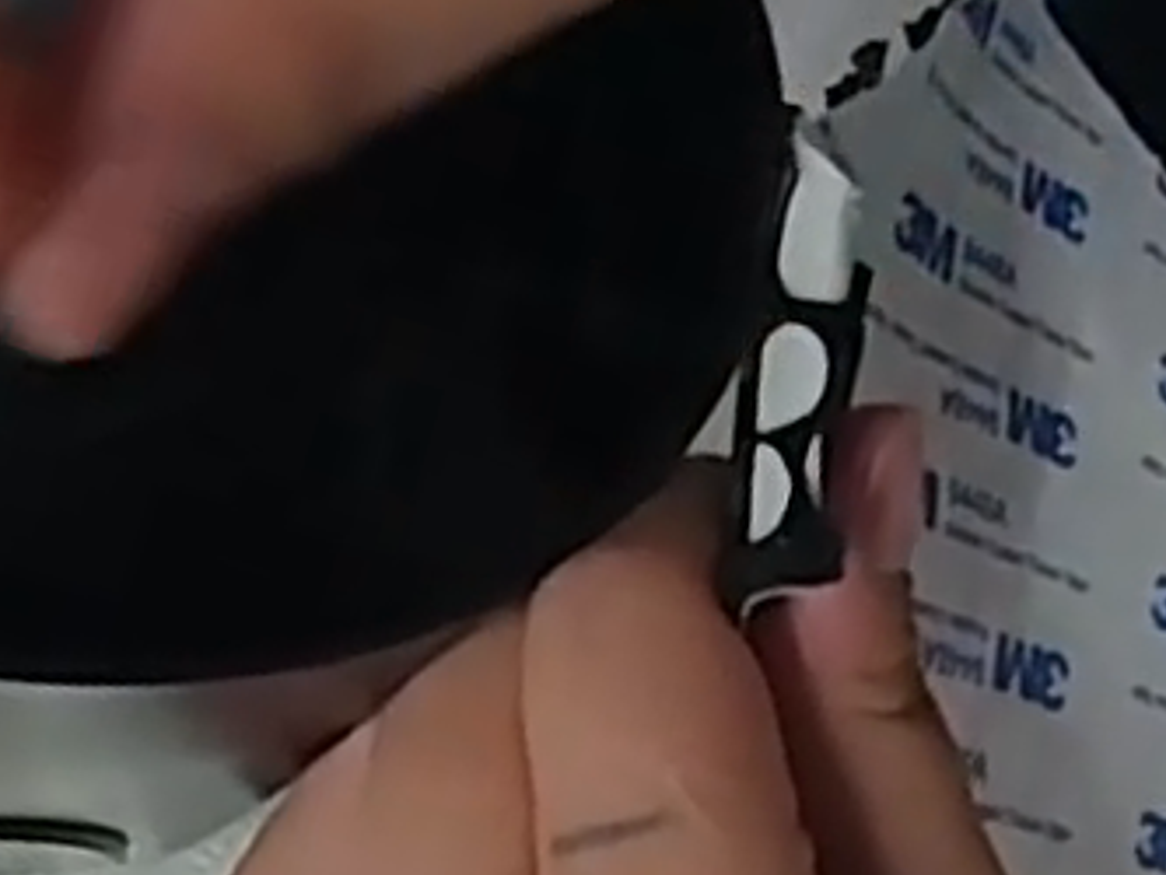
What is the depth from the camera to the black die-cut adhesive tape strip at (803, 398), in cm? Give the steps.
Opposite edges: (800, 117), (752, 613)
Real span across the view ≈ 4.3 cm
Apparent span = √((800 - 752)² + (613 - 117)²) = 498 px
Focal length ≈ 2130 px
Depth = focal length × real span / apparent span = 2130 × 4.3 / 498 = 18.4 cm
